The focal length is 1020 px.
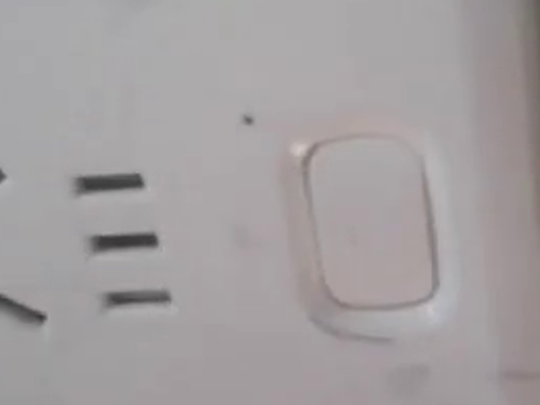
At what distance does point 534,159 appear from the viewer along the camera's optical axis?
88 mm

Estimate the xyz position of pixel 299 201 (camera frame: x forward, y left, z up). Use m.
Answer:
(0.090, -0.003, 0.000)

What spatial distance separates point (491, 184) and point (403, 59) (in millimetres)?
13

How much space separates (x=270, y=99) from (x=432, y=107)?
0.045 ft

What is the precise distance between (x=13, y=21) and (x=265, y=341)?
3.7 centimetres

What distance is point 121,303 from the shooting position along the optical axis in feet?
0.323

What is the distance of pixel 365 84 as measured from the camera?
0.279 feet

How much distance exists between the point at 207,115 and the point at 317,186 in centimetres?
1.1

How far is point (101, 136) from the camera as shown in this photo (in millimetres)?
92

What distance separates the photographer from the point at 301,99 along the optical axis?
0.087 meters

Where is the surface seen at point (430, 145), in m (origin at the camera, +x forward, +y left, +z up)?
(0.086, -0.014, 0.005)

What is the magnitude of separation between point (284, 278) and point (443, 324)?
0.049 ft

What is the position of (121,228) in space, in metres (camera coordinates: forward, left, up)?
(0.095, 0.014, -0.002)

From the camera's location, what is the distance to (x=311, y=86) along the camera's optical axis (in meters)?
0.086

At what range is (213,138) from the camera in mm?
89

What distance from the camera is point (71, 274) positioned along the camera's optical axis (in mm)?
98

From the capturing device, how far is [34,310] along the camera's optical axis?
101mm
